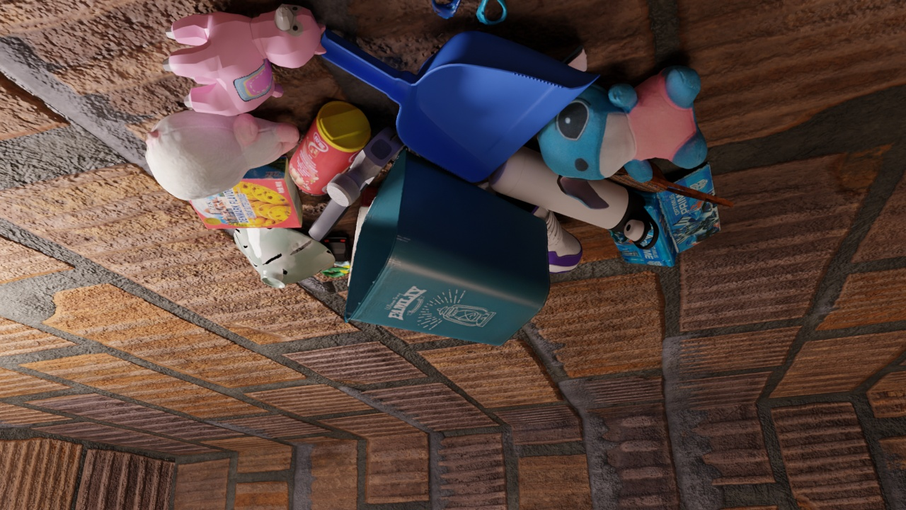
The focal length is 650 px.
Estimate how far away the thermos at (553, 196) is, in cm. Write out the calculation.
Opposite edges: (494, 172), (658, 232)
True size parallel to the image plane: about 23.6 cm
Apparent size = sqrt((658 - 494)^2 + (232 - 172)^2) = 175 px
Depth = focal length * true size / apparent size = 650 * 23.6 / 175 = 87.7 cm
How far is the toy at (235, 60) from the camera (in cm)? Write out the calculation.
Opposite edges: (165, 69), (326, 50)
True size parallel to the image plane: about 16.4 cm
Apparent size = sqrt((326 - 165)^2 + (69 - 50)^2) = 162 px
Depth = focal length * true size / apparent size = 650 * 16.4 / 162 = 65.8 cm
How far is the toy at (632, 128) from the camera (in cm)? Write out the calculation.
Opposite edges: (540, 153), (700, 88)
True size parallel to the image plane: about 20.1 cm
Apparent size = sqrt((700 - 540)^2 + (153 - 88)^2) = 173 px
Depth = focal length * true size / apparent size = 650 * 20.1 / 173 = 75.5 cm
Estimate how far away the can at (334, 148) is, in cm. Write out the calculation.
Opposite edges: (358, 108), (297, 186)
True size parallel to the image plane: about 12.4 cm
Apparent size = sqrt((358 - 297)^2 + (186 - 108)^2) = 99 px
Depth = focal length * true size / apparent size = 650 * 12.4 / 99 = 81.4 cm
